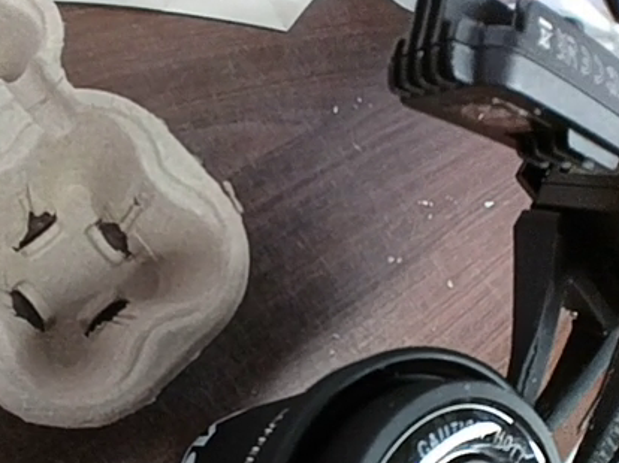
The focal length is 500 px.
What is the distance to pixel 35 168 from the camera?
16.0 cm

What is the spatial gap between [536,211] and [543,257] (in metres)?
0.016

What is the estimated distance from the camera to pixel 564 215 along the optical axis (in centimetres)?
14.4

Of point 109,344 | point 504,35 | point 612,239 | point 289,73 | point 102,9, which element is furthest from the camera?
point 289,73

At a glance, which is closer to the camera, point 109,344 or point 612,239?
point 612,239

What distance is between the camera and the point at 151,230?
0.184 meters

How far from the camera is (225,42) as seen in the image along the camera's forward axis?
26.1cm

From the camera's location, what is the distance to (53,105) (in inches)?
6.47

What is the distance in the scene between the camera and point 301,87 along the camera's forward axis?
27.7 centimetres

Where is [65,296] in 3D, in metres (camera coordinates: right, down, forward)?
(-0.095, 0.024, 0.179)

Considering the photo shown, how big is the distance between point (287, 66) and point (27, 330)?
0.648 ft

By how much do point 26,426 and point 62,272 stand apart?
0.061 m

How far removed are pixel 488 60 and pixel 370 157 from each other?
200mm

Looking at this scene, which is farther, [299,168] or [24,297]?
[299,168]

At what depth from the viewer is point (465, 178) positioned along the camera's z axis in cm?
32.4

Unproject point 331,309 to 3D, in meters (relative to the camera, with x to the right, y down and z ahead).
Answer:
(0.010, 0.037, 0.239)

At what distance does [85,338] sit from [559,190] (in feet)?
0.580

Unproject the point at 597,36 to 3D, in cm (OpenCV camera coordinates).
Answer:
(6.2, -4.4, 9.3)

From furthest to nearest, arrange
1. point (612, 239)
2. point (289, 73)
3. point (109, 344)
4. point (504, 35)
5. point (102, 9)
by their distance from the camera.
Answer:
point (289, 73) → point (102, 9) → point (109, 344) → point (612, 239) → point (504, 35)

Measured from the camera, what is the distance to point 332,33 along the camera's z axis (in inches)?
12.06

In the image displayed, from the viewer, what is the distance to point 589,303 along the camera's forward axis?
0.152 metres

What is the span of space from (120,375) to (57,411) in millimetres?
23

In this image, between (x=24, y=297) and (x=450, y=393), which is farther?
(x=24, y=297)
